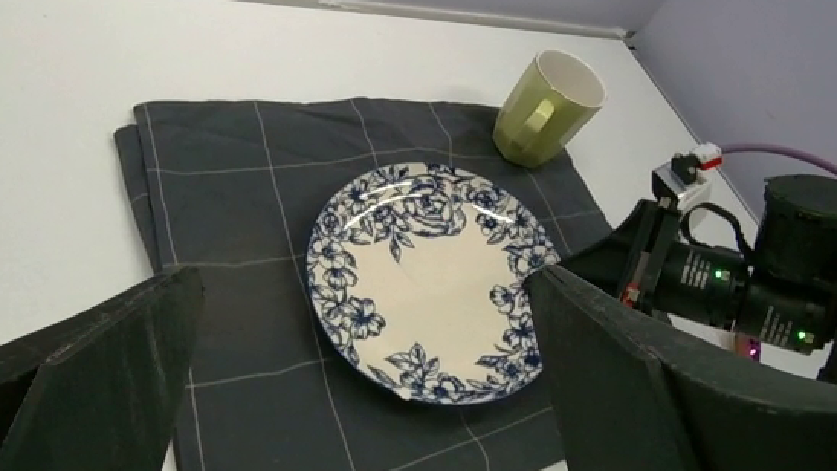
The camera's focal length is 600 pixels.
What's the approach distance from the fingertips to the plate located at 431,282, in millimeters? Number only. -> 189
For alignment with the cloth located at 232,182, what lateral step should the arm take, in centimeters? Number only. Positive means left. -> +12.3
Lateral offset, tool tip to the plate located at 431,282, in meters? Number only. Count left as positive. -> -0.042
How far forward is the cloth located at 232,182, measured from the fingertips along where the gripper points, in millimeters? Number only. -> 245
